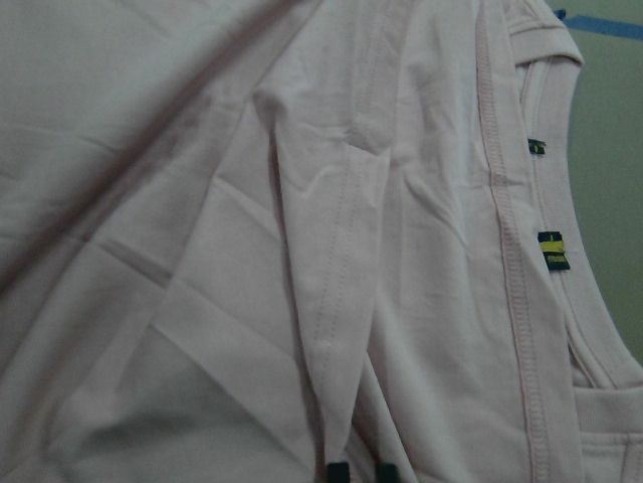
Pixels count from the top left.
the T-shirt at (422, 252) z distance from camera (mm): 191
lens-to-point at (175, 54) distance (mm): 193
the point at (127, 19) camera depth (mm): 211
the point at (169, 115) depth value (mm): 193
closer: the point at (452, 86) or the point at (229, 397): point at (229, 397)
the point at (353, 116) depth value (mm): 199
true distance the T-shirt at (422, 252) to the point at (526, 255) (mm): 44
